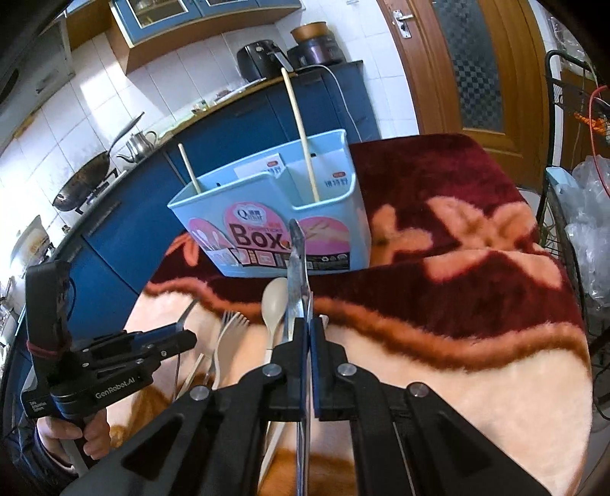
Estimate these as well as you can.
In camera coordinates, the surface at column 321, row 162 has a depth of 200 mm.
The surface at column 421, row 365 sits 133 mm from the camera.
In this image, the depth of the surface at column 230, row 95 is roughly 791 mm.
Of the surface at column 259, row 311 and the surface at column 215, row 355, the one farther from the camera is the surface at column 259, row 311.
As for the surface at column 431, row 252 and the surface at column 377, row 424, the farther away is the surface at column 431, row 252.
